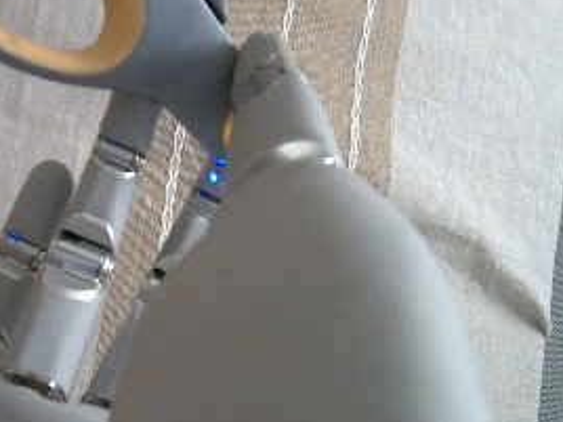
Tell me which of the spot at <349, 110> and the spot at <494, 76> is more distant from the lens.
spot at <494, 76>
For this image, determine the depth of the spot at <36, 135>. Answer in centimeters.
48.2
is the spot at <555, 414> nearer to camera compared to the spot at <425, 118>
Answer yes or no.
no
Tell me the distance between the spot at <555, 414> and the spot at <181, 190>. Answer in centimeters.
126.7
